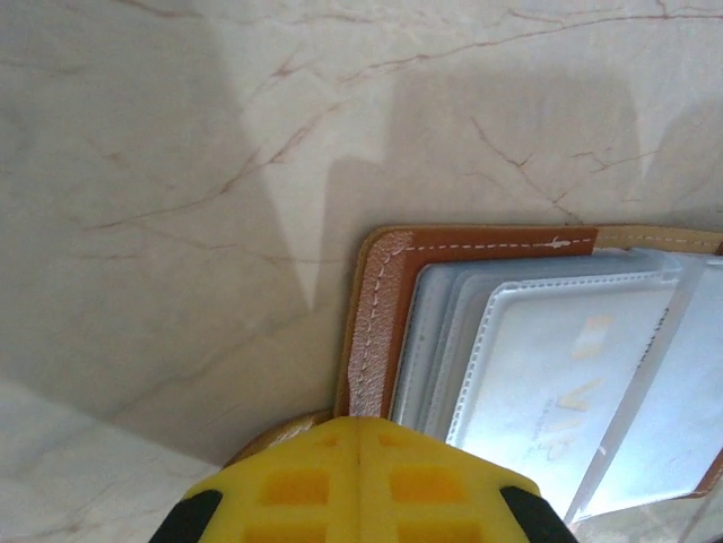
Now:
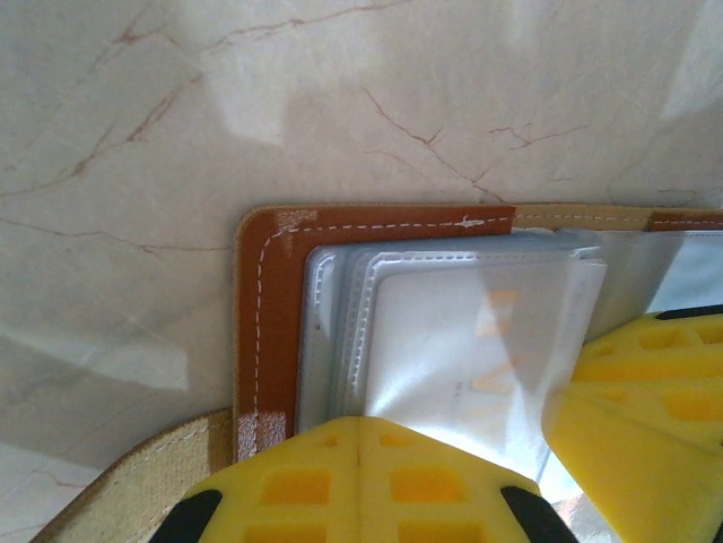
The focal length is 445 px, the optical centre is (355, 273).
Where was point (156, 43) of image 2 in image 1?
[304, 76]
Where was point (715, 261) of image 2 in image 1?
out of view
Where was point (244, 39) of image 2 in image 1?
[377, 72]
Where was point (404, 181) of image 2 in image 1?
[496, 201]
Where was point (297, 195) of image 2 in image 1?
[404, 213]
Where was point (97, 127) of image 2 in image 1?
[246, 150]
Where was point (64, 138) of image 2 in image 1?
[218, 160]
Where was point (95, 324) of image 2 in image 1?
[219, 328]
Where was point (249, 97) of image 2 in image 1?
[374, 125]
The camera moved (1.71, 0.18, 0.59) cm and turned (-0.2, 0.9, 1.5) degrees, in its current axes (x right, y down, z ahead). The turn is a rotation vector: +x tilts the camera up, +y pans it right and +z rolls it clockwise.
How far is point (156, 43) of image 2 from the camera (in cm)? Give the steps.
In image 1: (304, 76)
Lens distortion: small
Without the rotation = (304, 76) rotated by (0.2, -0.9, -1.5) degrees = (292, 75)
Parallax in x = 292 - 156 = 136 px
Pixels from centre = 292 - 355 = -63 px
Depth = (focal length * move right - pixels from centre * move ahead) / parallax = (445 * 1.71 - (-63) * 0.59) / 136 = (760.95 - (-37.17)) / 136 = 798.12 / 136 = 5.9 cm
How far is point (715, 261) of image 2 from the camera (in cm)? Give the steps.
In image 1: out of view, so can't triangulate
Depth ≈ 12.8 cm
